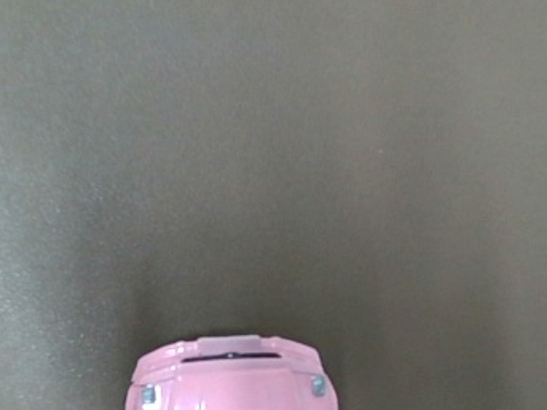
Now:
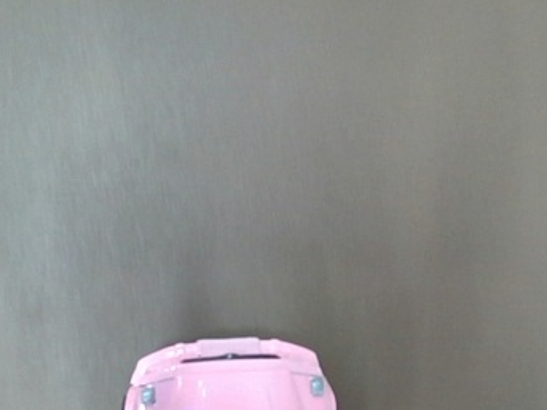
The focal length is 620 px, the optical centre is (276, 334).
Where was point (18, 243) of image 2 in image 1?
out of view
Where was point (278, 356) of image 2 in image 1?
moved
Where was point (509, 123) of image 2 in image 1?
out of view
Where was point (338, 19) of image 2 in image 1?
out of view
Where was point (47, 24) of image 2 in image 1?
out of view
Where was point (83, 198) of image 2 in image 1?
out of view
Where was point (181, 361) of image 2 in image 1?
moved
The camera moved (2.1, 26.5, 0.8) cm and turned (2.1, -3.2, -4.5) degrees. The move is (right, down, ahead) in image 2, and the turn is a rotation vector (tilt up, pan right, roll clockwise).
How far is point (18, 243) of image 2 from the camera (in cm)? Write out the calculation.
Match in image 1: out of view, so can't triangulate
Depth ≈ 16.2 cm
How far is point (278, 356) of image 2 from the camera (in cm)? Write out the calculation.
Match in image 1: it moved, so can't triangulate
Depth ≈ 15.0 cm
